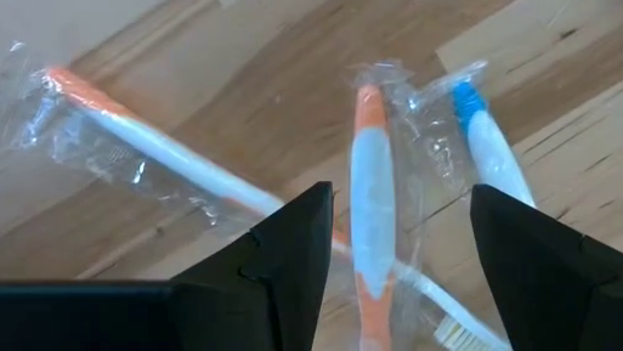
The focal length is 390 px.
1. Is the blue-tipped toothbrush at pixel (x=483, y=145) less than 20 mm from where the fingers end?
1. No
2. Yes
1
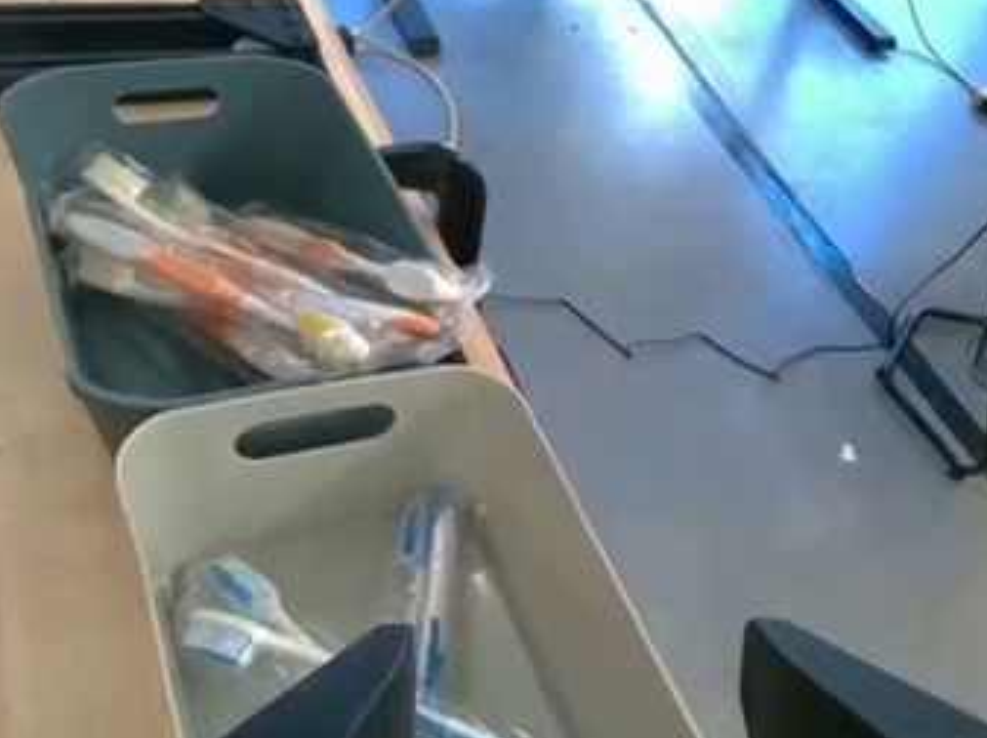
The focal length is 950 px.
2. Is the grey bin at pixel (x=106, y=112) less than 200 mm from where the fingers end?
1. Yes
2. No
2
